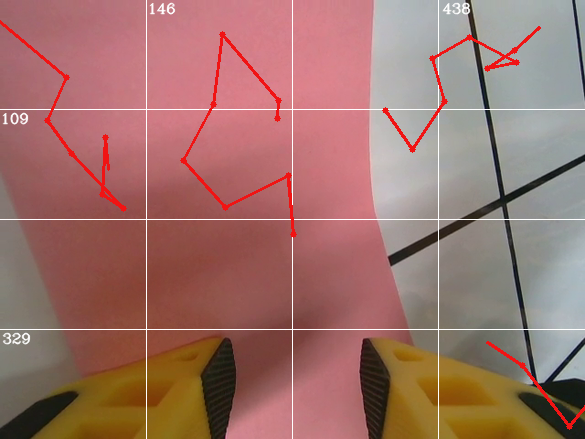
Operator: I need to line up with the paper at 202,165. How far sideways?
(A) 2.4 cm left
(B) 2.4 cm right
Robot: (A) 2.4 cm left
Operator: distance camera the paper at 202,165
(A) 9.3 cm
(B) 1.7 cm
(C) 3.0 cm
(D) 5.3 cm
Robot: (A) 9.3 cm
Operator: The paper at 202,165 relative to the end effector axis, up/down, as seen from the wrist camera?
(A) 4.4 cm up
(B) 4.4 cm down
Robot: (A) 4.4 cm up
